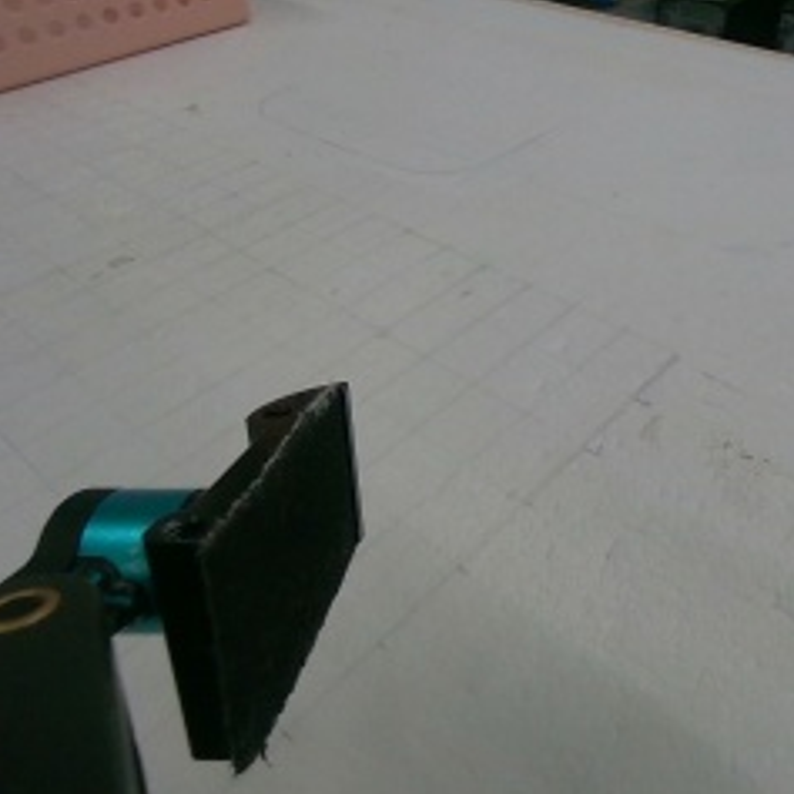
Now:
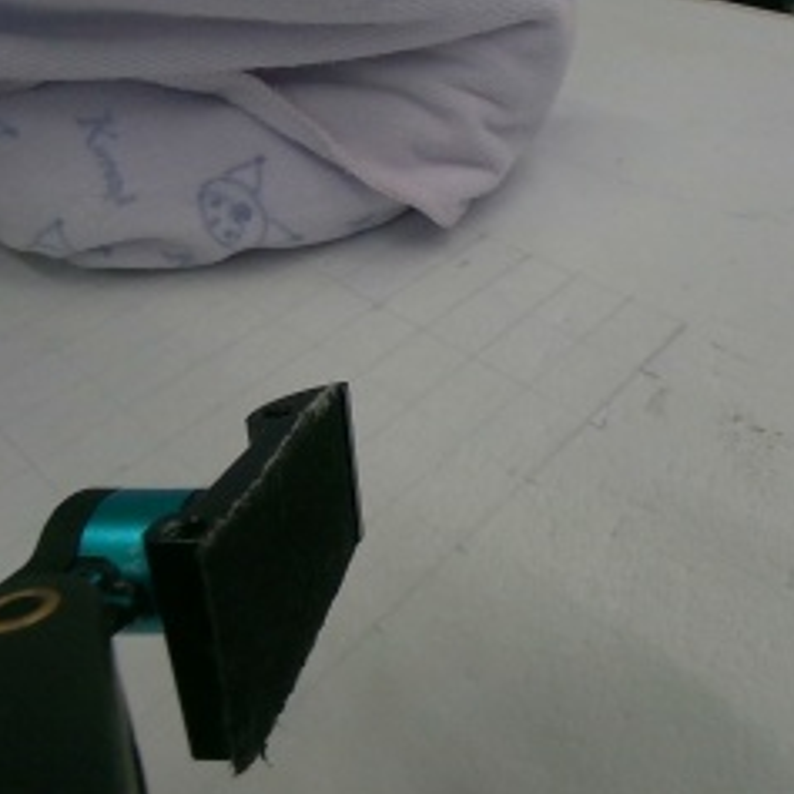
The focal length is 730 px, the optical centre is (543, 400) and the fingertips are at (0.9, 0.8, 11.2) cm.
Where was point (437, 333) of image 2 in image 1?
[439, 360]
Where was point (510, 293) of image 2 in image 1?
[510, 322]
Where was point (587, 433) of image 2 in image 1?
[583, 459]
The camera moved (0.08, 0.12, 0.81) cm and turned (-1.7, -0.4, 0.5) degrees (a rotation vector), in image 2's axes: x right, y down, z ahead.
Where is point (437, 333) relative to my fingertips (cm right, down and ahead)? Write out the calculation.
Match in image 1: (439, 360)
Lens distortion: small
Corrected for the turn = (439, 360) rotated by (1.7, 0.4, -0.5) degrees = (444, 339)
Disparity in x = 444 − 437 = 7 px, too small to triangulate
Estimated depth ≈ 20.9 cm
Right of the camera = (x − centre x) × depth ÷ focal length = (437 − 543) × 20.9 ÷ 730 = -3.0 cm
Down from the camera = (y − centre y) × depth ÷ focal length = (333 − 400) × 20.9 ÷ 730 = -1.9 cm
From the fingertips = (right, down, depth) − fingertips = (-3.0, -1.9, 20.9) − (0.9, 0.8, 11.2) = (-3.9, -2.7, 9.7) cm
Between the fingers? no
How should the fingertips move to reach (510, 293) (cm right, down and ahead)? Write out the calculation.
Match in image 1: (510, 322)
Lens distortion: small
Corrected for the turn = (510, 322) rotated by (1.7, 0.4, -0.5) degrees = (514, 300)
Disparity in y = 300 − 293 = 7 px, too small to triangulate
Estimated depth ≈ 22.3 cm
Right of the camera = (x − centre x) × depth ÷ focal length = (510 − 543) × 22.3 ÷ 730 = -1.0 cm
Down from the camera = (y − centre y) × depth ÷ focal length = (293 − 400) × 22.3 ÷ 730 = -3.3 cm
From the fingertips = (right, down, depth) − fingertips = (-1.0, -3.3, 22.3) − (0.9, 0.8, 11.2) = (-1.9, -4.1, 11.1) cm
Between the fingers? no
